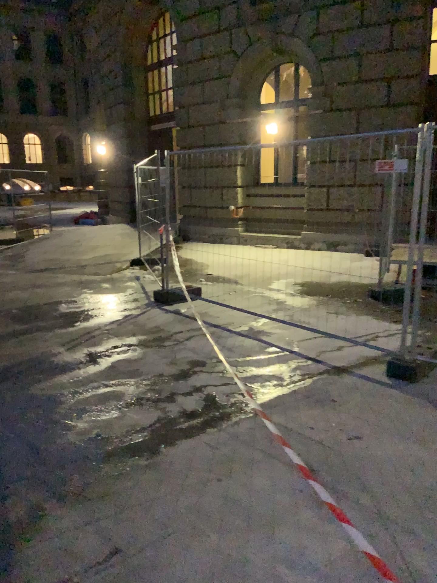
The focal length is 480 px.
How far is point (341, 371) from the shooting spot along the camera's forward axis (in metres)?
3.98

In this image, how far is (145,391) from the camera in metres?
3.64

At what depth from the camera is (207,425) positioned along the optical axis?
3135 millimetres

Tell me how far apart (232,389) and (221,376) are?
29 cm

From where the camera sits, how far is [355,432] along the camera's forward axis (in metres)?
3.02

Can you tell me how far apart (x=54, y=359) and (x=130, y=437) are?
161 centimetres

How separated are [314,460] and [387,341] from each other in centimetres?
178

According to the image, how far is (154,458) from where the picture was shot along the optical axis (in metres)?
2.75

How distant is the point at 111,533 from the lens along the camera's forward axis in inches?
84.6

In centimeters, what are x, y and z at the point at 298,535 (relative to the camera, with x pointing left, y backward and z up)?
(-36, -214, -110)

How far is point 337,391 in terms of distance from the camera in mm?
3621

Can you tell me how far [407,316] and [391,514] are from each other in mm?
1945

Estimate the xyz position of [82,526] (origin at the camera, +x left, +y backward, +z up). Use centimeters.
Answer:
(61, -219, -109)

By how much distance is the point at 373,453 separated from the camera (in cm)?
279

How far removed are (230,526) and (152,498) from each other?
43 cm

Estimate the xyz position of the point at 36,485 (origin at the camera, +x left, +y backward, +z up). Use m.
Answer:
(0.93, -2.49, -1.03)

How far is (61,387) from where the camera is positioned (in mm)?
3715

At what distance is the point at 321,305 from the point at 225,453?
7.50ft
